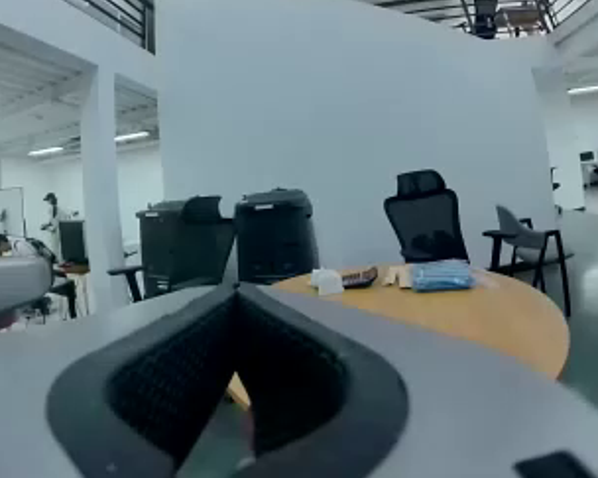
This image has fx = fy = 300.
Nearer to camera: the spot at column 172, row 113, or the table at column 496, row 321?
The table at column 496, row 321.
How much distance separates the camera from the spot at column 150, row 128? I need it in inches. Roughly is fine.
152 in.
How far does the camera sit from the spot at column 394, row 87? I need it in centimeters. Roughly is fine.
233 cm.
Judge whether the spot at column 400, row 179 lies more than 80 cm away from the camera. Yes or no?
Yes.
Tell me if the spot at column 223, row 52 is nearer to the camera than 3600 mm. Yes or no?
Yes.
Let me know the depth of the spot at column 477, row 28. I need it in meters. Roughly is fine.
3.42 m.
